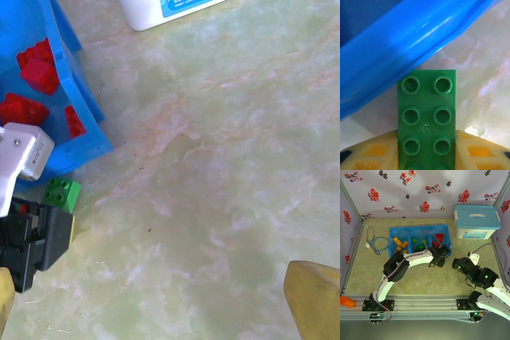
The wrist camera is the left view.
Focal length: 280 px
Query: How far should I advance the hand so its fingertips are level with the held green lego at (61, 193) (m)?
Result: The gripper's remaining advance to be level with the held green lego at (61, 193) is 0.200 m.
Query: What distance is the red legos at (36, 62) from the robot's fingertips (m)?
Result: The gap from the gripper tips to the red legos at (36, 62) is around 0.365 m.
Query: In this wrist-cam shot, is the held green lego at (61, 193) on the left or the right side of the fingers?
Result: To reach the held green lego at (61, 193), the hand has to go left.
